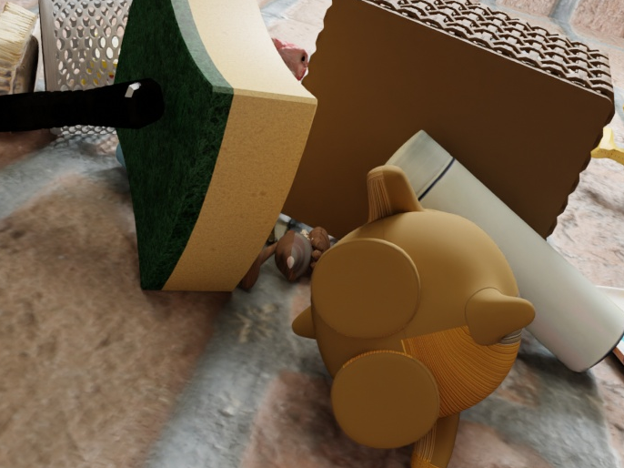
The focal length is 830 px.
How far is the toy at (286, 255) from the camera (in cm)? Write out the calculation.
Edges: (242, 289), (325, 230)
Real span ≈ 8.7 cm
Span in the image = sqrt((325 - 242)^2 + (289 - 230)^2) = 102 px
Depth = focal length * real span / span in the image = 830 * 8.7 / 102 = 70.8 cm
